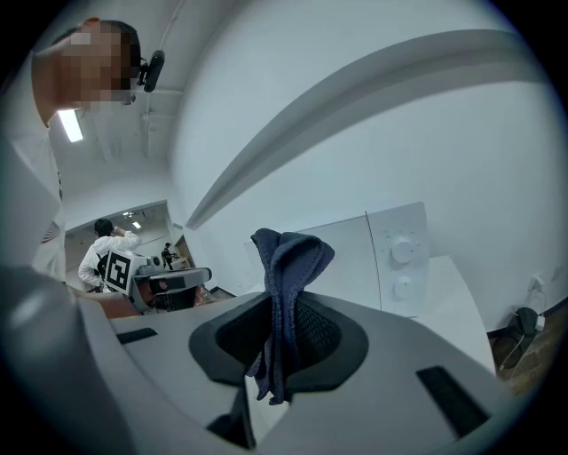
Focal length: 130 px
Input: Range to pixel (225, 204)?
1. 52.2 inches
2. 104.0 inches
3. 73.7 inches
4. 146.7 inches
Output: 1
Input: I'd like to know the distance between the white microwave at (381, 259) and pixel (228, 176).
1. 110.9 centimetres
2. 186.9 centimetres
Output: 1
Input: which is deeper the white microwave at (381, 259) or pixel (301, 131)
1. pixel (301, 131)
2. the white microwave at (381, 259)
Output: 1
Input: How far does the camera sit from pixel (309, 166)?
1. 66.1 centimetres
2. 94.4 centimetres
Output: 1
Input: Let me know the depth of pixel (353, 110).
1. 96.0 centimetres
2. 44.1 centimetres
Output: 2
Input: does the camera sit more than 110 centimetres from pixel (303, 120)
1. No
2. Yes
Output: 1
